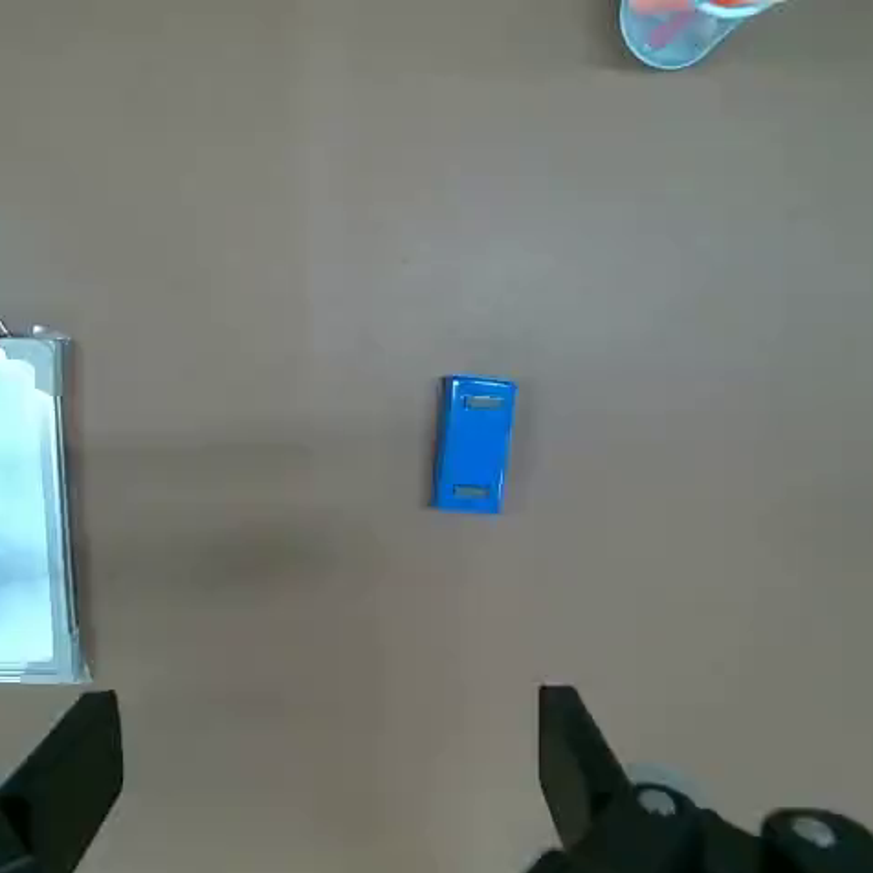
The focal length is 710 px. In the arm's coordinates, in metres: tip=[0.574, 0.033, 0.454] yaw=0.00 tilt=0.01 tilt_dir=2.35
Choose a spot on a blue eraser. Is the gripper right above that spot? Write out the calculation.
Blue eraser: pixel (475, 413)
Going straight down, the gripper lands at: (371, 452)
Error right in the picture ~ 0.082 m
Error up in the picture ~ 0.034 m
Picture right, in the arm's axes = (cos(yaw), sin(yaw)) = (cos(0.00), sin(0.00)) = (1.000, 0.000)
Picture up, in the arm's axes = (-sin(yaw), cos(yaw)) = (0.000, 1.000)
Move = error right * picture right + error up * picture up = 0.082 * (1.000, 0.000) + 0.034 * (0.000, 1.000) = (0.082, 0.034) m
Target = tip + move = (0.574, 0.033) + (0.082, 0.034) = (0.656, 0.067) m
Distance to move = sqrt(0.082**2 + 0.034**2) = 0.089 m
Lined up (within 0.02 m)? 0.089 >= 0.02, so no
